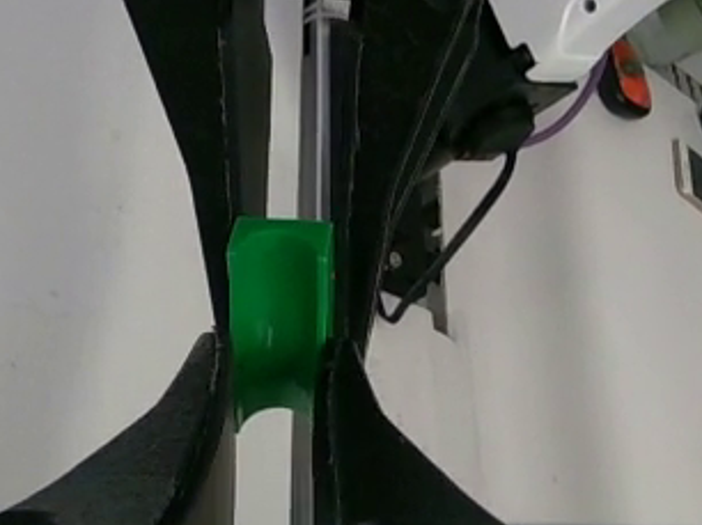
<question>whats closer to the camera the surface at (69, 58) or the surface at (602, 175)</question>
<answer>the surface at (69, 58)</answer>
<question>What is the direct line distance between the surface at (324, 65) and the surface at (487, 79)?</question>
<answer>about 15.9 centimeters</answer>
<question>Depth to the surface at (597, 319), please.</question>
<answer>about 72.3 centimeters</answer>
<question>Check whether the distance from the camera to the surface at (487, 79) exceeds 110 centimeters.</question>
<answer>no</answer>
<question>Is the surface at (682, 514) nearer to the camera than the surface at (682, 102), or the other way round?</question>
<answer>the surface at (682, 514)</answer>
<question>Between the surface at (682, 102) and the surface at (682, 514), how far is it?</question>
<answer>about 50.3 centimeters</answer>
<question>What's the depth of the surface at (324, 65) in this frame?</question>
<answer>about 60.6 centimeters</answer>
